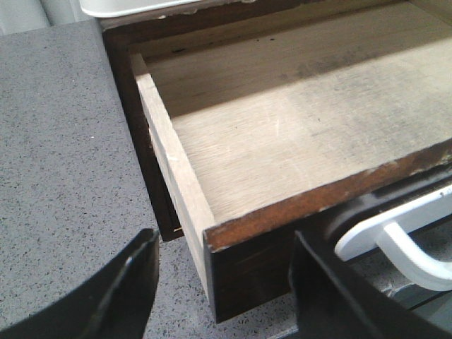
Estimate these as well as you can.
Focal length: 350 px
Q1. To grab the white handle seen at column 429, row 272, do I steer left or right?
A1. right

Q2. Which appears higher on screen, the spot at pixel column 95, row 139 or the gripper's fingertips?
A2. the spot at pixel column 95, row 139

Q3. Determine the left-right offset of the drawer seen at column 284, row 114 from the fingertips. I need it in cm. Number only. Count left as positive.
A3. -4.7

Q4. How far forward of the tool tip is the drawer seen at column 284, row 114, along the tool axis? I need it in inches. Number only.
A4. 6.2

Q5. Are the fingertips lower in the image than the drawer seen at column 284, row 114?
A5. yes

